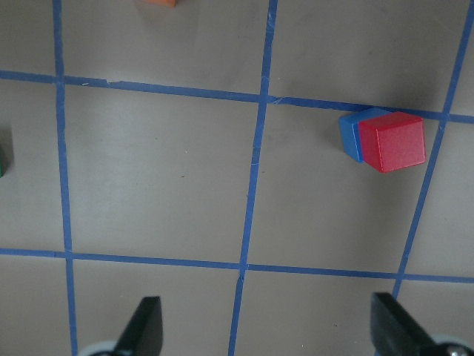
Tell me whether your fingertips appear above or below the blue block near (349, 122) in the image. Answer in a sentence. The fingertips appear below the blue block near (349, 122) in the image.
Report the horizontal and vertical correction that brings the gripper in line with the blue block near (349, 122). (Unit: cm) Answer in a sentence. To face the blue block near (349, 122) head-on, the hand should translate 11.8 centimetres to the right and 9.6 centimetres up.
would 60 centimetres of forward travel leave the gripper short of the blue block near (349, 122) no
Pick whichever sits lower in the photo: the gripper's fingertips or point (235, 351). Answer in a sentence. Point (235, 351) is lower in the photo.
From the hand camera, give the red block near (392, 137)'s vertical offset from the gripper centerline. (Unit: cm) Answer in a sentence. According to the wrist camera, the red block near (392, 137) sits relative to the claw's center line at 7.7 centimetres up.
